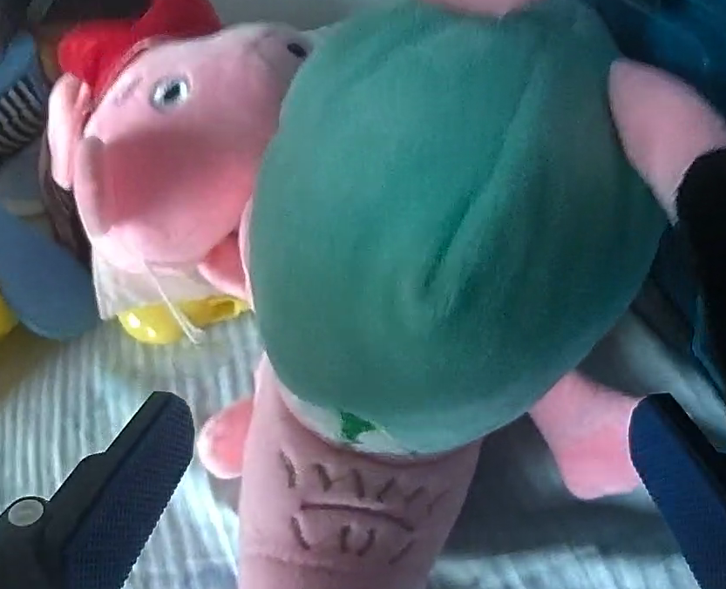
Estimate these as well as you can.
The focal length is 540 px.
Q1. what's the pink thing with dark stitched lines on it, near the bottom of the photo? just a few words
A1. a pink soft toy

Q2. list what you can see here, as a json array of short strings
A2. ["plush pig in green clothes", "pink soft toy with stitched lines", "shiny yellow object", "blue soft item", "red soft item", "pale striped fabric", "gripper fingers"]

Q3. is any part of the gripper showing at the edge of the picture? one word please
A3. yes

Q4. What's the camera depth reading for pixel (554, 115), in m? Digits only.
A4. 0.072

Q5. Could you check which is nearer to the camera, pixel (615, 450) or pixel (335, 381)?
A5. pixel (335, 381)

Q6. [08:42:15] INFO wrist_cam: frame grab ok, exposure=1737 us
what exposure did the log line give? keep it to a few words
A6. 1737 us

